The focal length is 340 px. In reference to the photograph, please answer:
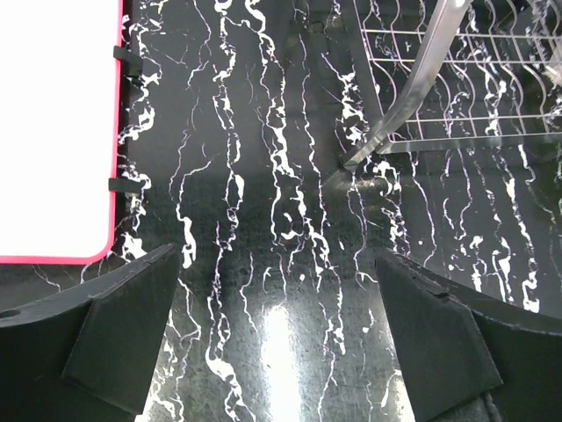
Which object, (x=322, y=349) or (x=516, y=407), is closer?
(x=516, y=407)

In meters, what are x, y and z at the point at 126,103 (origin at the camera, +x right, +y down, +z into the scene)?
(-0.172, -0.122, 0.375)

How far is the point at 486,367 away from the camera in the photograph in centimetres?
7.2

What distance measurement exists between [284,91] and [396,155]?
6.37 inches

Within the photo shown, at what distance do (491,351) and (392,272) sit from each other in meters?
0.06

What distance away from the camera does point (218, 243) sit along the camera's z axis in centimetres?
36.1

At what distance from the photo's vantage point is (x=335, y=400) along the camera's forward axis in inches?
13.73

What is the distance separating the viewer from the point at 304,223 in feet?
1.27

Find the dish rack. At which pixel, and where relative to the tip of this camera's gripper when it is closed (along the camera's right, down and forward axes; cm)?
(456, 79), offset (25.3, -21.3, 34.0)

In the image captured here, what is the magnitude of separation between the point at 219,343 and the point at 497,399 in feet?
0.99

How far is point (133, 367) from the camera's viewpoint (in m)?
0.10

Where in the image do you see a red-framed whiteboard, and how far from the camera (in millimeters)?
(53, 123), 294 millimeters

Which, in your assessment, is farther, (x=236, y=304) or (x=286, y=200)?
(x=286, y=200)

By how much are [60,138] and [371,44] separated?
400 mm

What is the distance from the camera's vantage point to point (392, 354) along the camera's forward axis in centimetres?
37.3

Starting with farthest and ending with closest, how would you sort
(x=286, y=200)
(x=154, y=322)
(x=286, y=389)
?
(x=286, y=200)
(x=286, y=389)
(x=154, y=322)

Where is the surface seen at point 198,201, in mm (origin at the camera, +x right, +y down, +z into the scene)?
(-90, -13, 367)

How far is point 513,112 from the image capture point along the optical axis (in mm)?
498

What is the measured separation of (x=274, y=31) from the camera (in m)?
0.44
